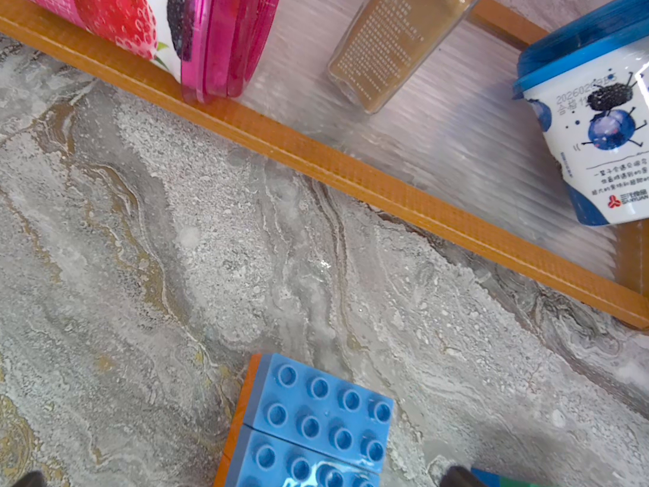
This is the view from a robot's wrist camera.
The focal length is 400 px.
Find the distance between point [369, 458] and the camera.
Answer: 180 millimeters, roughly.
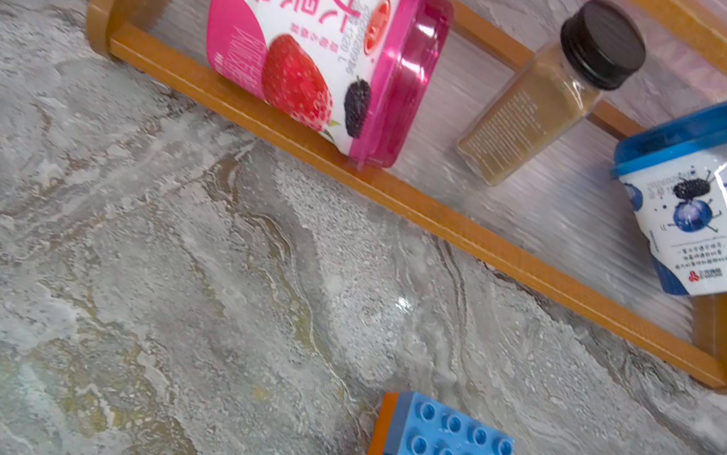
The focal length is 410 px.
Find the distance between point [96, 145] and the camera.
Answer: 228 millimeters, roughly.
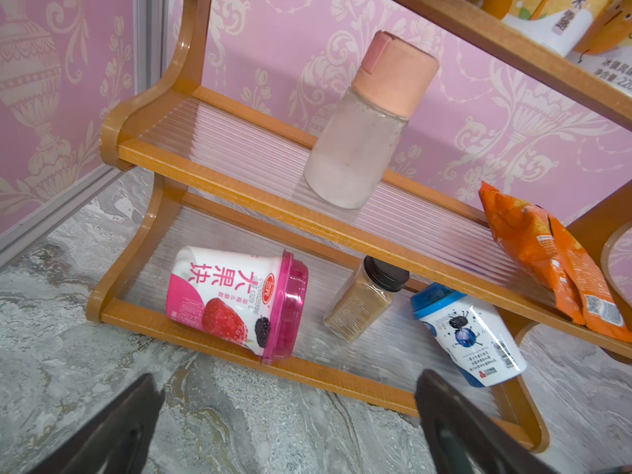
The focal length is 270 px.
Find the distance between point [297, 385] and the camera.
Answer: 275 millimeters, roughly.
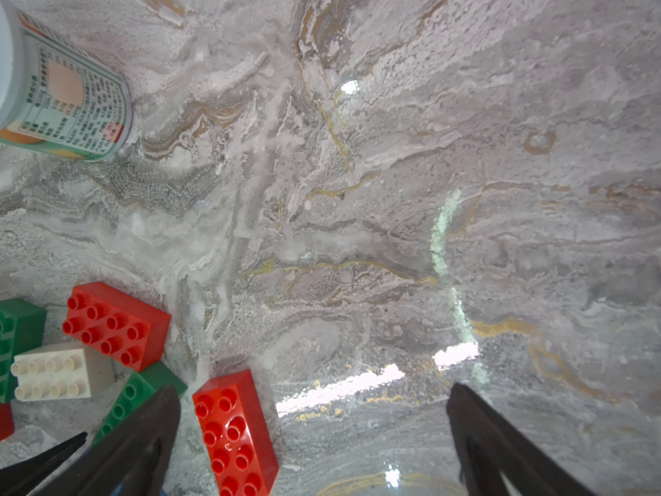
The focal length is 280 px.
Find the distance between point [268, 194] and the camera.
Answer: 172 millimeters, roughly.
